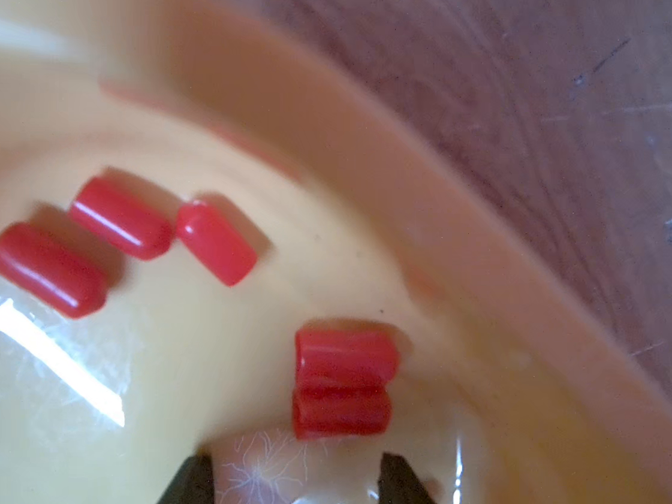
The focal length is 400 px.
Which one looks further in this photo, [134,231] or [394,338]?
[394,338]

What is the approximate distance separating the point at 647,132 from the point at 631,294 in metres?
0.042

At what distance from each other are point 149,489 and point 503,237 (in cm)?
10.9

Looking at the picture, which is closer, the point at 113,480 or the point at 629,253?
the point at 113,480

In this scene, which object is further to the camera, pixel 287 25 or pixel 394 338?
pixel 394 338

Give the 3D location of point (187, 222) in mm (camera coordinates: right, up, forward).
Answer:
(-33, 6, 87)

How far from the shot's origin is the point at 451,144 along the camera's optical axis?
0.320 feet

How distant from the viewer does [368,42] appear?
0.087m

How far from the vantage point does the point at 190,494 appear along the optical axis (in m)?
0.077

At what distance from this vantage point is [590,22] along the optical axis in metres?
0.101

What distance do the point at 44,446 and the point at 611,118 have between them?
15.9cm

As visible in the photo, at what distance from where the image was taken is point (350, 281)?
10.2 centimetres

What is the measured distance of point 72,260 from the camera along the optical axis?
0.268ft

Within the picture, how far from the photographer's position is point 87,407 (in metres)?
0.092

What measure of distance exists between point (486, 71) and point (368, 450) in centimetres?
9.2

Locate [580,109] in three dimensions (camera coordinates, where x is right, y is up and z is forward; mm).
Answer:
(60, 33, 105)

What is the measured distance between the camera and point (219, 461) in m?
0.101

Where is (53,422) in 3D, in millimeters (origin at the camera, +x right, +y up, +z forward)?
(-67, -38, 90)

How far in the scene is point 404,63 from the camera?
91mm
